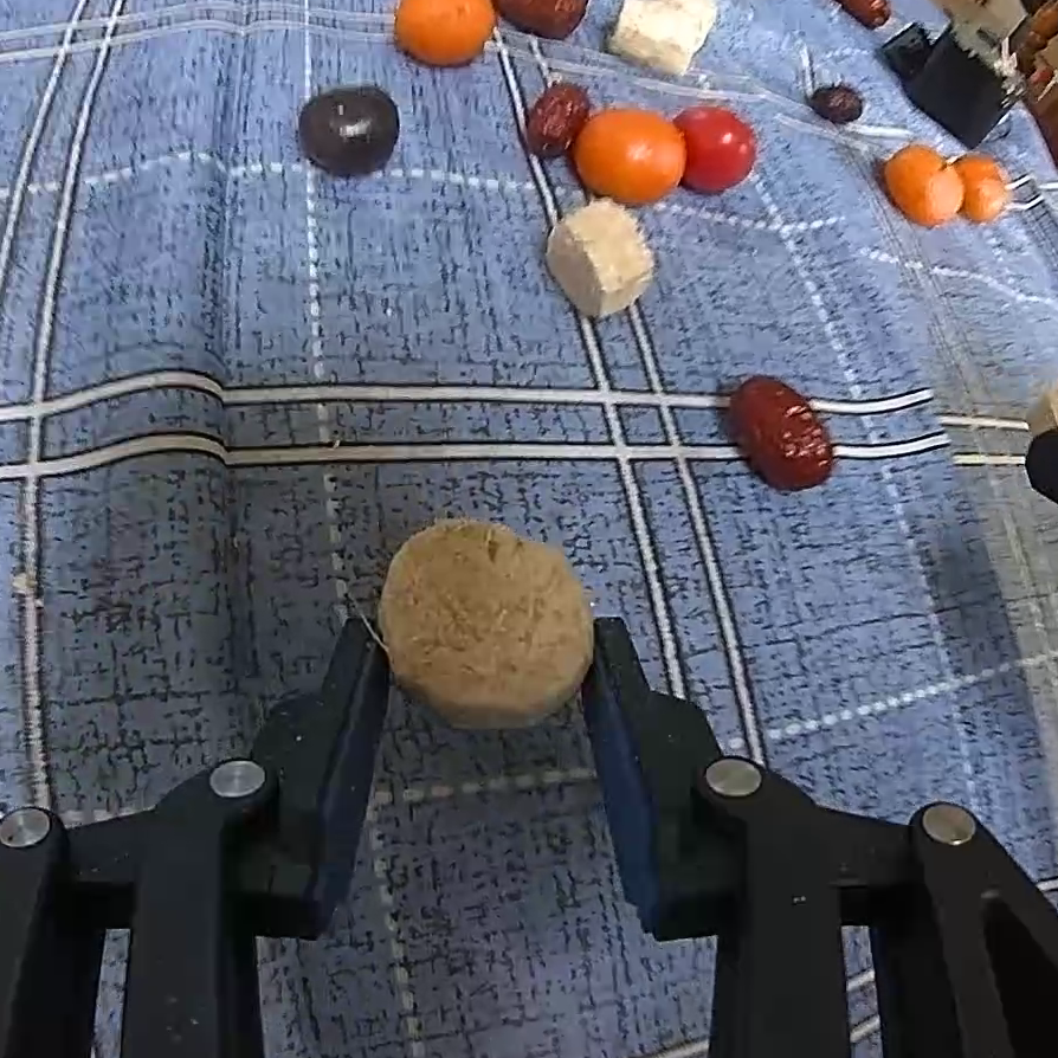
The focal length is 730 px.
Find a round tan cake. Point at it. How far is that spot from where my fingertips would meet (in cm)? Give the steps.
Where the fingertips would meet: at (484, 637), depth ≈ 13.1 cm
Round tan cake: at (485, 620), depth ≈ 10.3 cm
Forward = object depth − fingertip depth = 10.3 − 13.1 = -2.8 cm
Right of the fingertips ≈ 0.0 cm
Down from the fingertips ≈ -1.0 cm
Distance = √(forward² + right² + down²) = √((-2.8)² + 0.0² + (-1.0)²) = 3.0 cm
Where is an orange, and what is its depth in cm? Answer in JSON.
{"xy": [630, 155], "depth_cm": 19.5}
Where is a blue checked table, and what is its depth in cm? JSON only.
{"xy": [159, 268], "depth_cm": 15.9}
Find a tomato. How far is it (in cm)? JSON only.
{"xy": [716, 149], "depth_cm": 20.5}
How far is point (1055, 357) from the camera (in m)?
0.253
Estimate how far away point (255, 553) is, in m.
0.141
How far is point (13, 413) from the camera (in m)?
0.137
